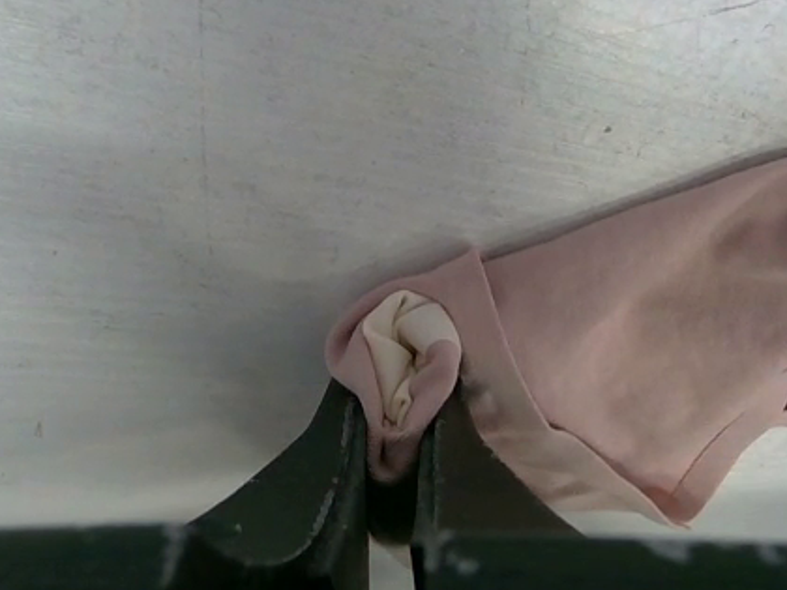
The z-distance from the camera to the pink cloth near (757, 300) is 0.15 meters.
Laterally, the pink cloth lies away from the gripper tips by 0.07 meters to the right.
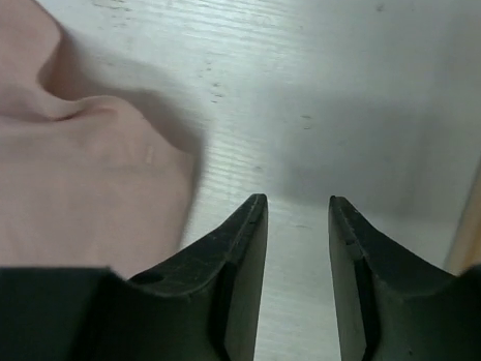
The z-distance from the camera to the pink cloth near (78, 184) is 0.18 meters.
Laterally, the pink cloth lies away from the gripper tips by 0.10 meters to the left.
